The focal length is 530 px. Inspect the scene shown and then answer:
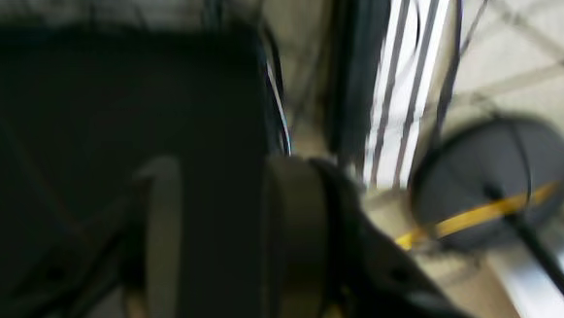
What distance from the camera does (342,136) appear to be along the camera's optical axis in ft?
2.128

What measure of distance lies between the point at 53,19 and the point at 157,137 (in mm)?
290

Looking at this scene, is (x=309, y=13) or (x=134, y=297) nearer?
(x=134, y=297)

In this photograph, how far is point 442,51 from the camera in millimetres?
650

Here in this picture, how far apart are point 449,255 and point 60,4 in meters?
0.610

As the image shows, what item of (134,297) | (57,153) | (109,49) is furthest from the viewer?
(109,49)

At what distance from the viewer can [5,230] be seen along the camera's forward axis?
11.23 inches

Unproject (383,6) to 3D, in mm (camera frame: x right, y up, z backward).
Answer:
(101, 152, -571)

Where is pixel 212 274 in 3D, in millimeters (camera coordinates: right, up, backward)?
(-37, -61, -272)

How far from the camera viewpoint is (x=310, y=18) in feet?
1.999

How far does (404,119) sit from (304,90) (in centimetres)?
12.6

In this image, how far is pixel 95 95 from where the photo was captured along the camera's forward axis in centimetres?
44.1

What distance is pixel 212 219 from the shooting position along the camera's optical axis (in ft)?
1.024

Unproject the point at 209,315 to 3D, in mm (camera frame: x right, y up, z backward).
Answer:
(-36, -77, -249)

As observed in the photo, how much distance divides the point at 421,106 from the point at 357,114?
8.8cm

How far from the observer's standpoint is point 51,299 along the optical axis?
0.076m

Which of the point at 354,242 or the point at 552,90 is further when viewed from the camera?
the point at 552,90

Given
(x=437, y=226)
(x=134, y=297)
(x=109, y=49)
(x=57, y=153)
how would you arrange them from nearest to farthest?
(x=134, y=297) → (x=57, y=153) → (x=109, y=49) → (x=437, y=226)

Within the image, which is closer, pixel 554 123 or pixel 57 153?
pixel 57 153

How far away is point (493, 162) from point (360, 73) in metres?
0.258

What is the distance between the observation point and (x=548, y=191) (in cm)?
75.2

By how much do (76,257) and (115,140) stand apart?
30.9cm

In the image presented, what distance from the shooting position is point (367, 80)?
614 mm
